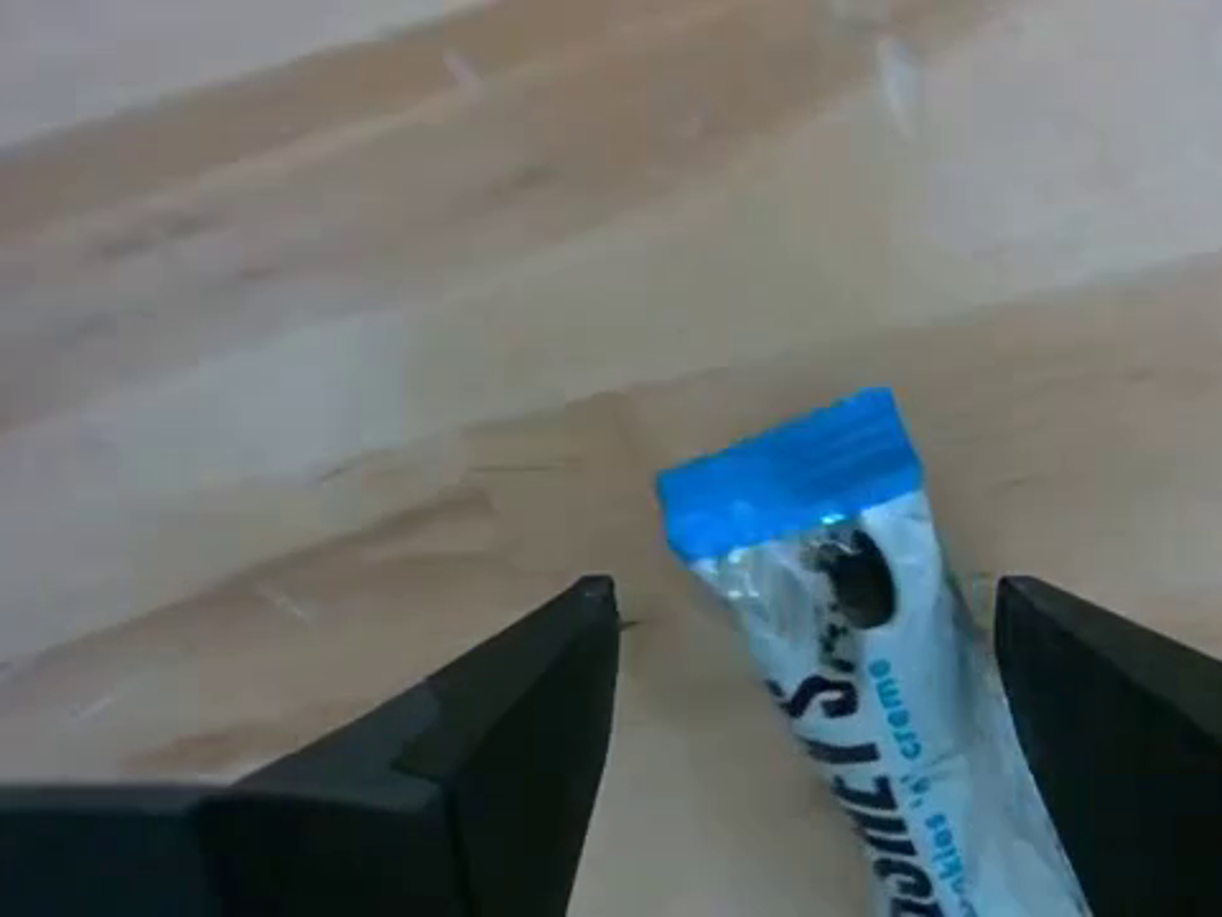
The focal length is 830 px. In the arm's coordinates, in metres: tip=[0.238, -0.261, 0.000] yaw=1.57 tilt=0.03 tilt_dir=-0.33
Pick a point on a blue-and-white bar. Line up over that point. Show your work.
Blue-and-white bar: at (856, 666)
Going straight down, the gripper lands at: (811, 610)
Offset right in the picture ~ 0.004 m
Offset up in the picture ~ 0.001 m
Picture right, in the arm's axes = (cos(yaw), sin(yaw)) = (cos(1.57), sin(1.57)) = (0.001, 1.000)
Picture up, in the arm's axes = (-sin(yaw), cos(yaw)) = (-1.000, 0.001)
Move = offset right * picture right + offset up * picture up = 0.004 * (0.001, 1.000) + 0.001 * (-1.000, 0.001) = (-0.001, 0.004) m
New position = tip + move = (0.238, -0.261) + (-0.001, 0.004) = (0.237, -0.257) m
Distance to move = sqrt((-0.001)**2 + 0.004**2) = 0.004 m
Already lined up (within 0.02 m)? 0.004 < 0.02, so yes
